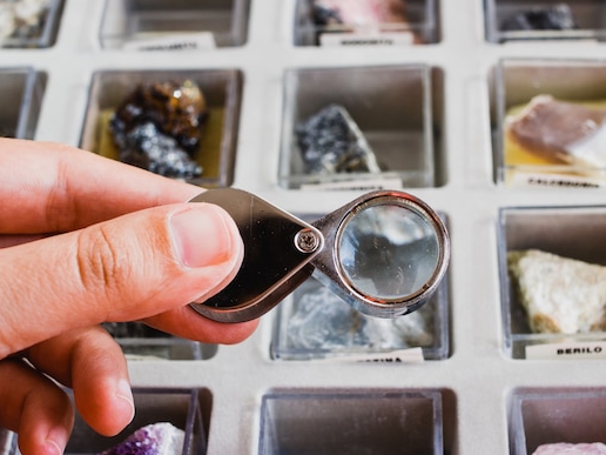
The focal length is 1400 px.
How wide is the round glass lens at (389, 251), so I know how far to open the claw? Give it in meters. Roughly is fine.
0.02 m, roughly.
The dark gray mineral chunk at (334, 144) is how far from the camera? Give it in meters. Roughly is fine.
0.38 m, roughly.
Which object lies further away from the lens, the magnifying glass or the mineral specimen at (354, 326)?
Looks like the mineral specimen.
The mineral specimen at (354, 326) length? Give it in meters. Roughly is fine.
Somewhere around 0.04 m.
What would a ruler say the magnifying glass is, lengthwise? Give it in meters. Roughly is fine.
It measures roughly 0.05 m.
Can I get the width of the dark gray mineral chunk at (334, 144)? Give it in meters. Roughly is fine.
I'd estimate 0.02 m.
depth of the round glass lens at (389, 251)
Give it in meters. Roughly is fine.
It's 0.29 m away.
